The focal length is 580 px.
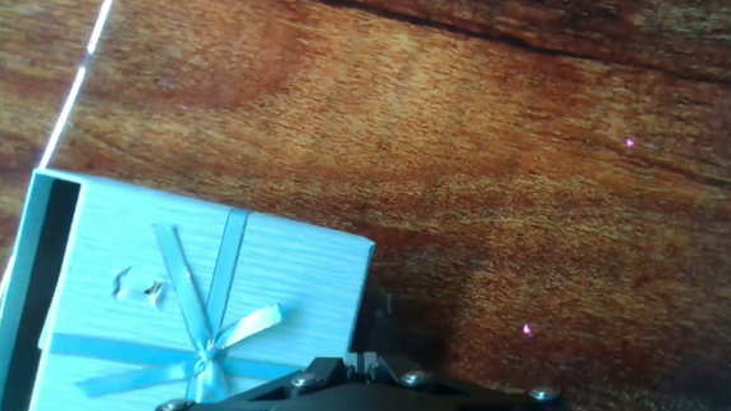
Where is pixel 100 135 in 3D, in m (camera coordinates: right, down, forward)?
(-0.180, -0.048, 0.397)

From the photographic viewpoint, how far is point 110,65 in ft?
1.307

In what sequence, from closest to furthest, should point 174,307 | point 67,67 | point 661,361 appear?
point 174,307, point 661,361, point 67,67

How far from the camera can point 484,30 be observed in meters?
0.368

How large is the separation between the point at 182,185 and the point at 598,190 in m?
0.268

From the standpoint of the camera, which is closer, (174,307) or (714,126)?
(174,307)

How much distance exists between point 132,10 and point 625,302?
0.373m

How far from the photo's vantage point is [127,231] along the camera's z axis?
0.960ft

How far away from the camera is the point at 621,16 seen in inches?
14.07

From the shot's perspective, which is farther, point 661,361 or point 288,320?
point 661,361

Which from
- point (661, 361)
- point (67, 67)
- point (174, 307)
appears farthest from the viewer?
point (67, 67)

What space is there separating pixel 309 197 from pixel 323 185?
0.013 m

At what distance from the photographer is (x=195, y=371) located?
0.967 feet

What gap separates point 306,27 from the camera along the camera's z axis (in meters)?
0.384

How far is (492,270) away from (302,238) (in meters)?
0.128

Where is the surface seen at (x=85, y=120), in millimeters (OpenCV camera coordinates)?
(-191, -58, 399)

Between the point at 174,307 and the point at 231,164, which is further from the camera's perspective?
the point at 231,164

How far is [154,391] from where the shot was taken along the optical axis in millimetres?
293

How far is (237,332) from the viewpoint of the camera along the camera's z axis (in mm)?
297

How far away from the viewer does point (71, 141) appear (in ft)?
1.309

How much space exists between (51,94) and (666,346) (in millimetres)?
430

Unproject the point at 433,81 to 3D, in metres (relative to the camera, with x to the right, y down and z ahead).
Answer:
(0.044, -0.080, 0.371)

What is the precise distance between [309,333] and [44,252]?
0.164m
